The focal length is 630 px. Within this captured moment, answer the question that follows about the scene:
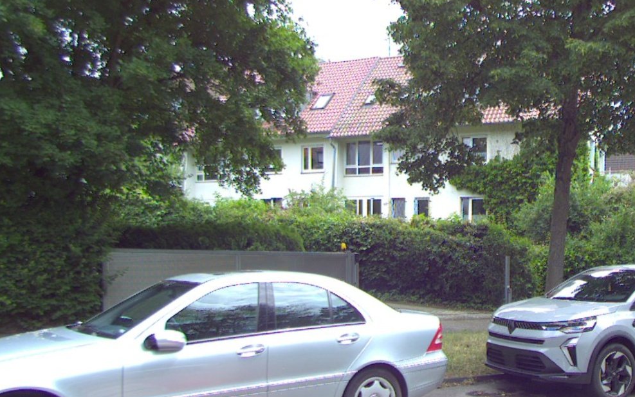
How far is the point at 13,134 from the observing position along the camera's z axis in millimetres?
9606

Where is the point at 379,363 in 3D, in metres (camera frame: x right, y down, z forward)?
(0.56, 1.42, 5.57)

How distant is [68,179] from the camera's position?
10.9m

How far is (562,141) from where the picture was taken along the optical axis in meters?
10.3

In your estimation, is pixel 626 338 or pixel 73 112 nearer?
pixel 626 338

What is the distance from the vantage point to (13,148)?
9775 millimetres

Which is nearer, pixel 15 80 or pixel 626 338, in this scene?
pixel 626 338

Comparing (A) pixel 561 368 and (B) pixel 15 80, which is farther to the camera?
(B) pixel 15 80

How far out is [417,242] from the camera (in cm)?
1610

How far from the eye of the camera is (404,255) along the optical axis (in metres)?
16.3

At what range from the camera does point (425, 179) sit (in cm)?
1112

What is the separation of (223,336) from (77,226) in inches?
264

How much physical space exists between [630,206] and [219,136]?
11.3m

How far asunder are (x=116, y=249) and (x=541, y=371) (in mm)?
7671

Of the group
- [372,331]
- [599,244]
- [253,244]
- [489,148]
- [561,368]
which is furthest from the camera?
[489,148]

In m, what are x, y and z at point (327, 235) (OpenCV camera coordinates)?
(0.30, 0.98, 17.52)

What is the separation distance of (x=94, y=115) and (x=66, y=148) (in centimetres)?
70

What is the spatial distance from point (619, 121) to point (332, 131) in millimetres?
20781

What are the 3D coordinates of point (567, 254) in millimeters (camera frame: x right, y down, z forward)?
(7195, 1513, 17385)

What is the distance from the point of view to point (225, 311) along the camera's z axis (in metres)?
6.26

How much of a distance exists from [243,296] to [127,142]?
19.4 feet

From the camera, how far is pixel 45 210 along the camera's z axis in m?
10.4

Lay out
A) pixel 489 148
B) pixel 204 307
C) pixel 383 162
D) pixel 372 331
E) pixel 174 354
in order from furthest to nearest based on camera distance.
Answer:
1. pixel 383 162
2. pixel 489 148
3. pixel 204 307
4. pixel 372 331
5. pixel 174 354
